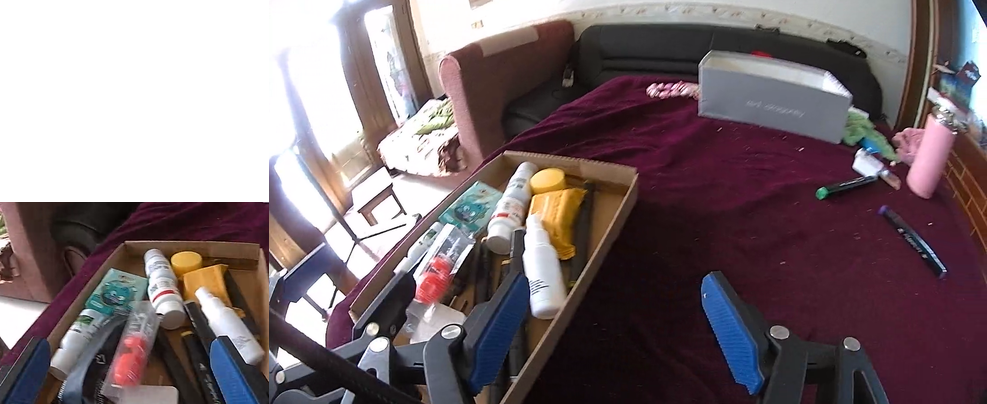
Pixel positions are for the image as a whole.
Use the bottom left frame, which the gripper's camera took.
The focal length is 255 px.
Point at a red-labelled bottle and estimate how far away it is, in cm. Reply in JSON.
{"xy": [162, 288], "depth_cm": 26.9}
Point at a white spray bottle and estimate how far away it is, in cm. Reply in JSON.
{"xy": [226, 321], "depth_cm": 21.6}
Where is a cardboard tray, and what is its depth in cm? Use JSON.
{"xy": [268, 326], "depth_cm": 21.0}
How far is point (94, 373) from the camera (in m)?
0.194
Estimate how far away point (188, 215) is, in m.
0.472
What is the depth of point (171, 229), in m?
0.449
